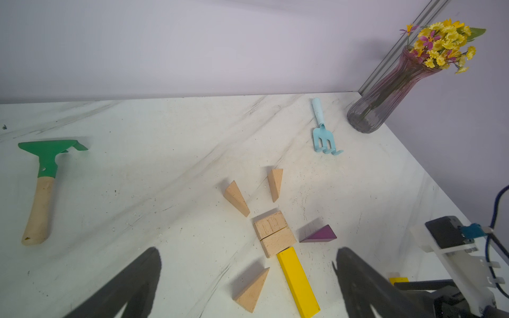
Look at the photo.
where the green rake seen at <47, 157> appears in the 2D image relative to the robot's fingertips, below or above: above
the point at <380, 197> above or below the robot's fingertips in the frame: above
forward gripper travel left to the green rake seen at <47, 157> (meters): 0.185
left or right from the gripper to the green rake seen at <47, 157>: left
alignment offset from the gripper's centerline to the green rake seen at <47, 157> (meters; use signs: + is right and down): -0.316, 0.038
